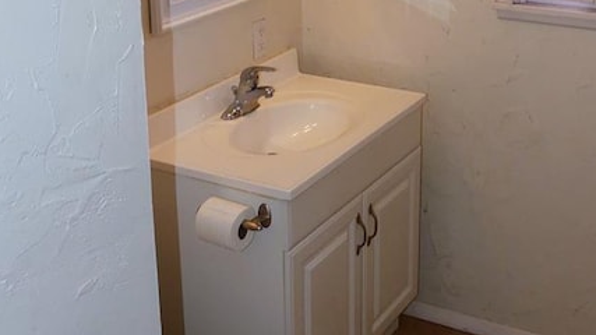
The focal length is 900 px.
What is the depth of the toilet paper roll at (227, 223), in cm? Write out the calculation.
Edges: (196, 213), (252, 213)
Physical size ≈ 13.4 cm
Apparent size = 252 - 196 = 56 px
Depth = focal length × physical size / apparent size = 900 × 13.4 / 56 = 215.4 cm
